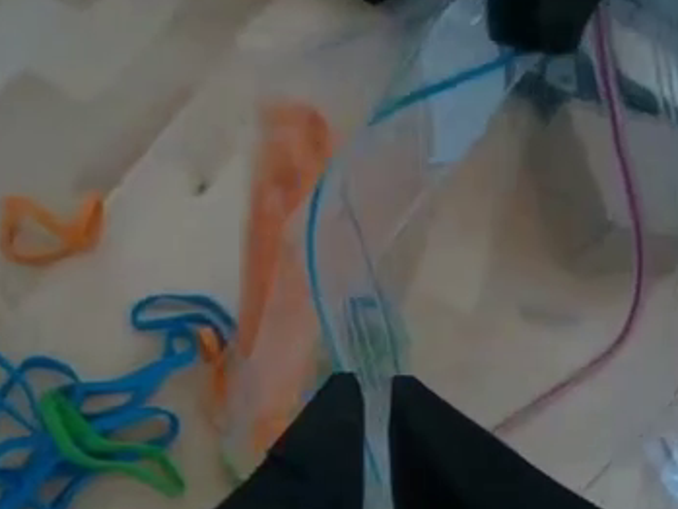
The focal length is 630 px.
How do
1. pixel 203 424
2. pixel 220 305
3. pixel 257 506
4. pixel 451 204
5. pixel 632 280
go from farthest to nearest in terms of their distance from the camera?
pixel 632 280, pixel 451 204, pixel 220 305, pixel 203 424, pixel 257 506

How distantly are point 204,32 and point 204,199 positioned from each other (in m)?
0.138

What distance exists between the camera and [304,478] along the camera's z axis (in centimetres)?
6.6

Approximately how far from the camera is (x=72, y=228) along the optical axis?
0.318 metres

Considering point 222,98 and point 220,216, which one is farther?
point 222,98

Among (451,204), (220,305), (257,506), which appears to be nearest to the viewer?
(257,506)

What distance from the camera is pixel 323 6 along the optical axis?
1.610 feet

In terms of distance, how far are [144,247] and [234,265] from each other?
48mm

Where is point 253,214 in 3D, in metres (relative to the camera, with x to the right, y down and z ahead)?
(-0.050, -0.023, 0.364)

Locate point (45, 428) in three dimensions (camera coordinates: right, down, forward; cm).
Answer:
(-12.4, 7.3, 25.5)

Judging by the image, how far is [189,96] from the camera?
39.5cm

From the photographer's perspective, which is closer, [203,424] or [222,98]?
[203,424]

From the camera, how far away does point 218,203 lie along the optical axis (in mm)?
361

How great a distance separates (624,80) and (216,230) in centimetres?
40.6

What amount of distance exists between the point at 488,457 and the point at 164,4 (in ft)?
1.402

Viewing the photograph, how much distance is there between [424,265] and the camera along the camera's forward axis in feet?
1.294

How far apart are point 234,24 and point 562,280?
28.6 centimetres

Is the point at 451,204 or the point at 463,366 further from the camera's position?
the point at 451,204

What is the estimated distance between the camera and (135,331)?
302 millimetres

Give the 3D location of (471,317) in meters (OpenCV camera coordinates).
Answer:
(0.080, 0.039, 0.387)

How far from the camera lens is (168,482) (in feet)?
0.888

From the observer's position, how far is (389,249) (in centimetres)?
39.1

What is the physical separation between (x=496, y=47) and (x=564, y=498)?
0.286 ft
